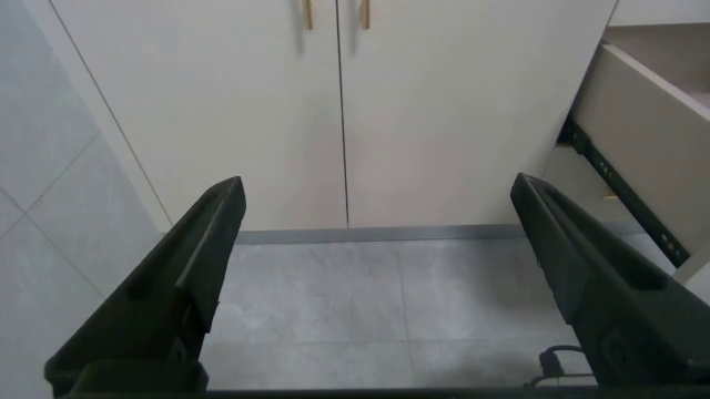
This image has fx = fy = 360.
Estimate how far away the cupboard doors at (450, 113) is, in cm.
67.0
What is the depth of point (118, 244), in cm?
70.4
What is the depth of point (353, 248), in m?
0.984
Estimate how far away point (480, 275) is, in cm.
90.7
